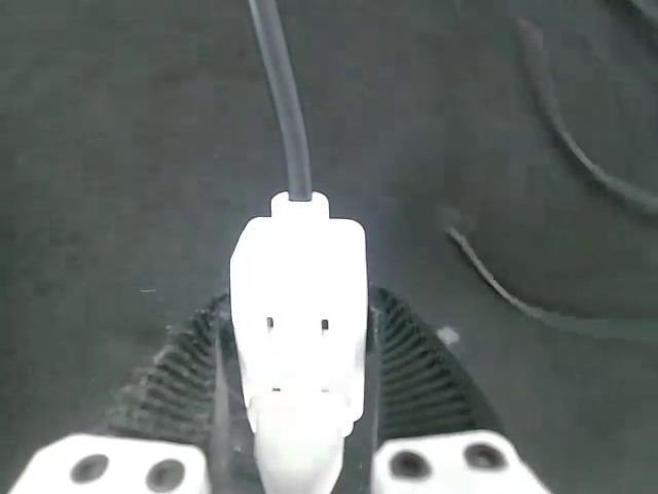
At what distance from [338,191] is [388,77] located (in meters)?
0.044

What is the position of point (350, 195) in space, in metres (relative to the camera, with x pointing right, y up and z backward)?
(0.010, 0.017, -0.177)

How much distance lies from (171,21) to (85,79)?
3.6 centimetres

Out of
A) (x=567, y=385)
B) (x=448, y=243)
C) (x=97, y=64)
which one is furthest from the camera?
(x=567, y=385)

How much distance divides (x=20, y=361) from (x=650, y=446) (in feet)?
0.932

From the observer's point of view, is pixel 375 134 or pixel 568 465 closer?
pixel 375 134

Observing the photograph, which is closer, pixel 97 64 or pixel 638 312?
pixel 97 64

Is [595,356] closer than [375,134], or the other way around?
[375,134]

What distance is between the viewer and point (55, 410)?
20.1cm

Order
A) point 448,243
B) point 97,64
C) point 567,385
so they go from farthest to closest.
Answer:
point 567,385 → point 448,243 → point 97,64

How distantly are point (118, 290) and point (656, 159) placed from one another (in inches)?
8.41

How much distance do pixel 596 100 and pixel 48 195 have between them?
0.203 meters

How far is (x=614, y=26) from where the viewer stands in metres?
0.162

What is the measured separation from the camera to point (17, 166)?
0.169 meters

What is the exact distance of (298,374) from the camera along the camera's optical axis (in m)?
0.115

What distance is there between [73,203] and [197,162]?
0.049 m

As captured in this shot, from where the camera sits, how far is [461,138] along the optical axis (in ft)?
0.565

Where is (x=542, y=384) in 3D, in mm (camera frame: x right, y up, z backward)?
(96, -63, -206)

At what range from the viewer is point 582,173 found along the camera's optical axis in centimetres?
17.8

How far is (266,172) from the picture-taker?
0.173m

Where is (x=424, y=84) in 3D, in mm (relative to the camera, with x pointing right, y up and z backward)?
(36, 55, -166)

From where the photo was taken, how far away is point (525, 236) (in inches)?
7.29

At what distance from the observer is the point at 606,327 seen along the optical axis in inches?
7.83
